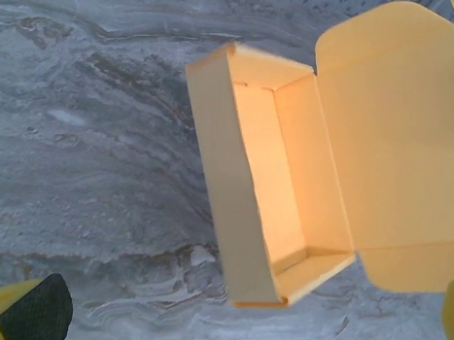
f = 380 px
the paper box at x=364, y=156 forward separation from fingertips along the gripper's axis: 17.7 cm
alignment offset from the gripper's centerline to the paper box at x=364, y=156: Right by 8.0 cm, down by 4.4 cm
